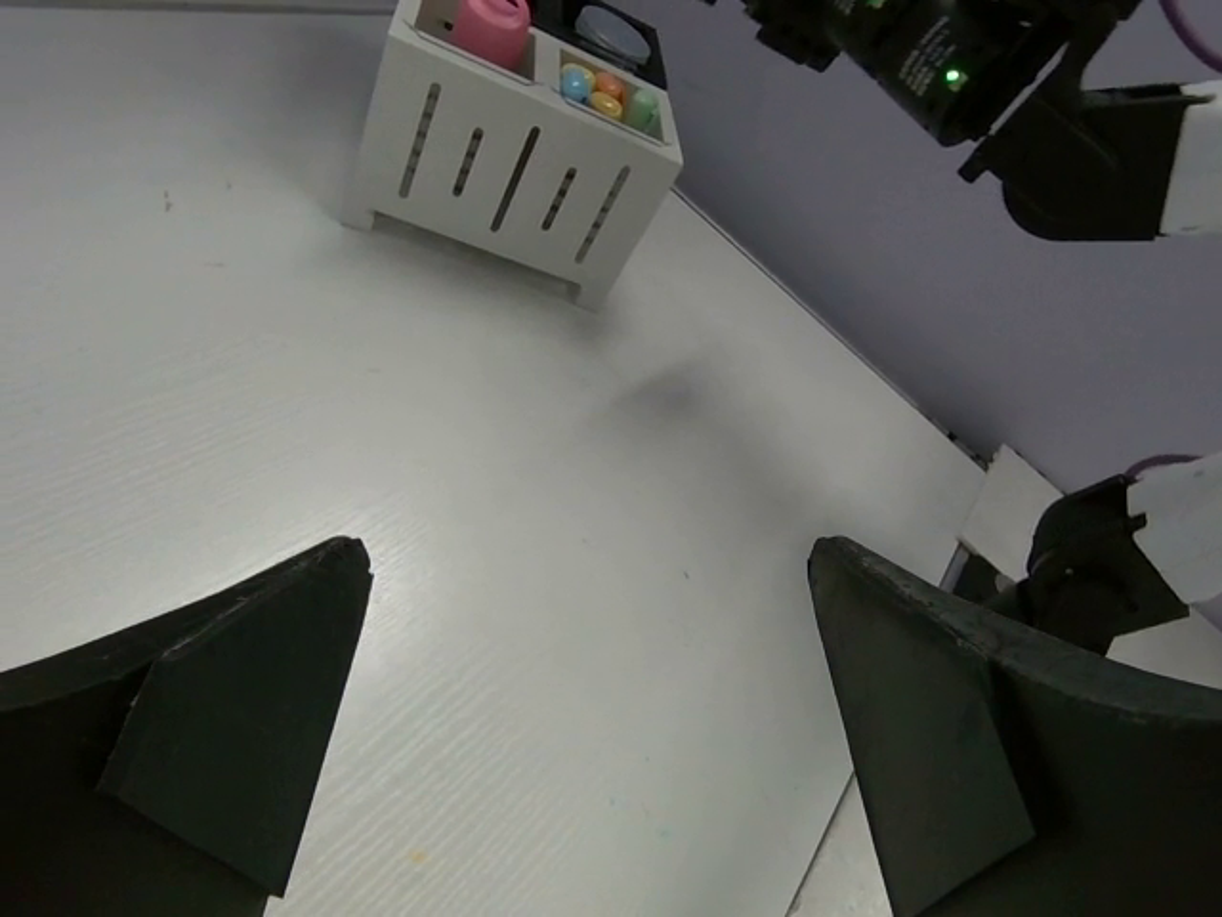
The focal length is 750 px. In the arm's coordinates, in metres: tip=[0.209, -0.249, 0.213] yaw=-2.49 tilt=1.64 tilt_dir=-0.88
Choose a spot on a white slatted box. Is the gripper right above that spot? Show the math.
White slatted box: at (478, 153)
Where the gripper would land: (378, 841)
Offset right in the image ≈ -0.038 m (measured parallel to the ground, though from here the point appears right of the landing spot)
Offset up in the image ≈ 0.364 m
Image right, in the arm's axes = (cos(yaw), sin(yaw)) = (cos(-2.49), sin(-2.49)) = (-0.795, -0.606)
Image up, in the arm's axes = (-sin(yaw), cos(yaw)) = (0.606, -0.795)
Move = offset right × image right + offset up × image up = -0.038 × (-0.795, -0.606) + 0.364 × (0.606, -0.795) = (0.251, -0.266) m
Target = tip + move = (0.209, -0.249) + (0.251, -0.266) = (0.460, -0.515) m
Length of the move = √(0.251² + (-0.266)²) = 0.366 m
Lined up (within 0.02 m)? 0.366 ≥ 0.02, so no
